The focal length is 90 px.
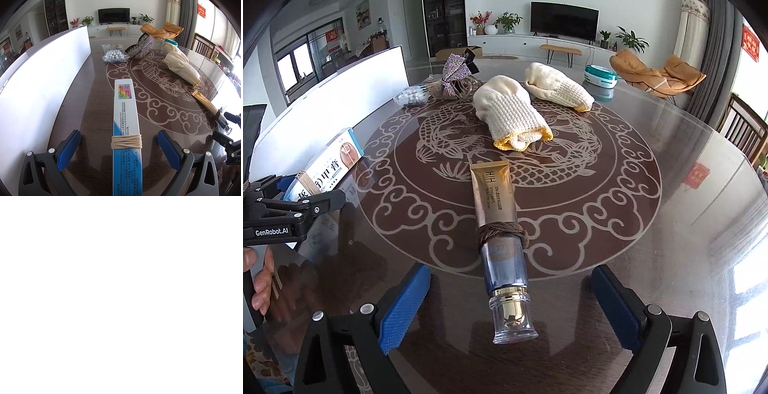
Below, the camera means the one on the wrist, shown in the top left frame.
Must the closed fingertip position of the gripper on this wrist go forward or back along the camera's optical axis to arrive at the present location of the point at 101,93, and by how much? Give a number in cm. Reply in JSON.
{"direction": "forward", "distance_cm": 2.6}

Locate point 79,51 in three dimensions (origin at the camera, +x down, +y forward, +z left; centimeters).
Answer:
(-13.6, 19.4, 9.8)

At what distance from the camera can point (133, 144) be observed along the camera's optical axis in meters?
0.075

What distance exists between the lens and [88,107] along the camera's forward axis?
0.140m

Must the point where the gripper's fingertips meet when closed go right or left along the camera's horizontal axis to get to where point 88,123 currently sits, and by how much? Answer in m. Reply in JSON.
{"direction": "left", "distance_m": 0.041}

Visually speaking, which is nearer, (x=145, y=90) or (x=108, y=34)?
(x=145, y=90)

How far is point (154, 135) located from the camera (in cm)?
11.3

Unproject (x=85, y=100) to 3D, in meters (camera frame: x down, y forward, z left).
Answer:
(-0.006, 0.147, 0.053)

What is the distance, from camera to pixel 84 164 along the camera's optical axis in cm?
9.1

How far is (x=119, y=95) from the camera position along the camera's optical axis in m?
0.109

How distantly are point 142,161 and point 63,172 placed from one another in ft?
0.339

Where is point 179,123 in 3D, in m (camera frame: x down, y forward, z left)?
(0.029, 0.119, -0.097)

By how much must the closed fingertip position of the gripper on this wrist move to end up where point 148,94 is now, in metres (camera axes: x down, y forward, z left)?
(-0.053, 0.023, -0.052)

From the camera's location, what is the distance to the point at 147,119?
127mm

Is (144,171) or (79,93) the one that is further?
(79,93)

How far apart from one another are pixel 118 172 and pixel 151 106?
0.354ft

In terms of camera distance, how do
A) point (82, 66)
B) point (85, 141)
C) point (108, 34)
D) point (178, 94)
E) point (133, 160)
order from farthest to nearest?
point (108, 34)
point (82, 66)
point (178, 94)
point (85, 141)
point (133, 160)

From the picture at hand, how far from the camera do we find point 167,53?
244 mm

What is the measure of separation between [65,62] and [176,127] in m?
0.225

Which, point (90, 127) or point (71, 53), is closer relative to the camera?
point (90, 127)

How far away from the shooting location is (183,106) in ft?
0.449

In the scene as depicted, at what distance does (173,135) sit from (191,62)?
13.62 inches

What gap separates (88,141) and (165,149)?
0.093 meters

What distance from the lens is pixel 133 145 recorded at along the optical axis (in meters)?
0.074

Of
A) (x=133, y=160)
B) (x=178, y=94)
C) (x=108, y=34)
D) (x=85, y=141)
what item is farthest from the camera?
(x=108, y=34)

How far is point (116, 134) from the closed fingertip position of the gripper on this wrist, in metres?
0.049

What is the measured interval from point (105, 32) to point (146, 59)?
265.3cm
